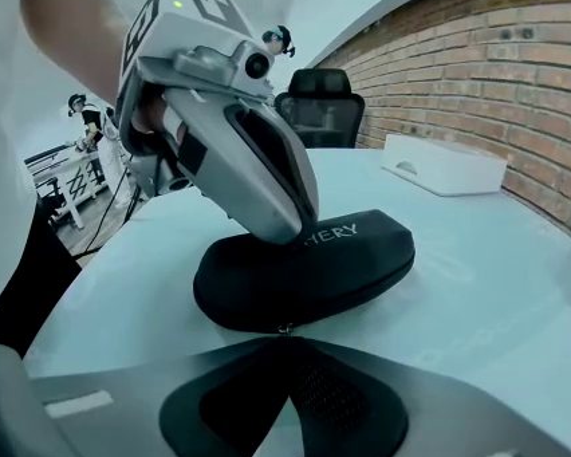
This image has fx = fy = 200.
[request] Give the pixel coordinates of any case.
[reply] (306, 275)
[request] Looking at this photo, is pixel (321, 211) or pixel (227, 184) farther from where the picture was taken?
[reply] pixel (321, 211)
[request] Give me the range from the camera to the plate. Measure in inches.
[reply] There isn't a plate in this view.
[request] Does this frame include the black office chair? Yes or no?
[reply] yes
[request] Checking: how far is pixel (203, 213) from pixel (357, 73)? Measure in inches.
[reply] approximately 61.0 inches
